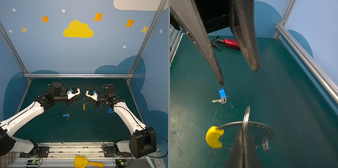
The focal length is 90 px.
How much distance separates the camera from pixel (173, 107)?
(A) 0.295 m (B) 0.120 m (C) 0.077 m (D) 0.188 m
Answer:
(A)
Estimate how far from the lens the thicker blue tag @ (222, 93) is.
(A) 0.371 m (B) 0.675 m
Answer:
(A)
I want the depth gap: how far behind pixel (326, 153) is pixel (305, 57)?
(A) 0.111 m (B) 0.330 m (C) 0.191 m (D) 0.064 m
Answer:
(C)
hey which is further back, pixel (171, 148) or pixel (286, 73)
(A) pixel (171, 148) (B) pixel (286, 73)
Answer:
(B)
